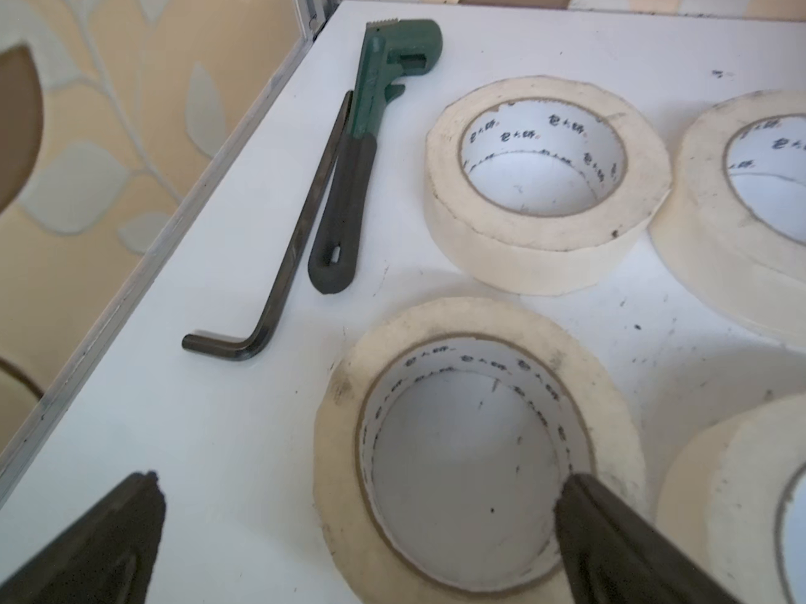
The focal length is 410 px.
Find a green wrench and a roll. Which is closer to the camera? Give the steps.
Green wrench: at (386, 78), depth ≈ 29.0 cm
Roll: at (475, 318), depth ≈ 16.9 cm
Comparison: 16.9 < 29.0
Answer: roll
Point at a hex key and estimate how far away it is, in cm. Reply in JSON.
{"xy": [283, 276], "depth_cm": 23.4}
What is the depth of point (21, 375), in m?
0.254
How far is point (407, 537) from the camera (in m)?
0.164
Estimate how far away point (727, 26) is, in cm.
29.0
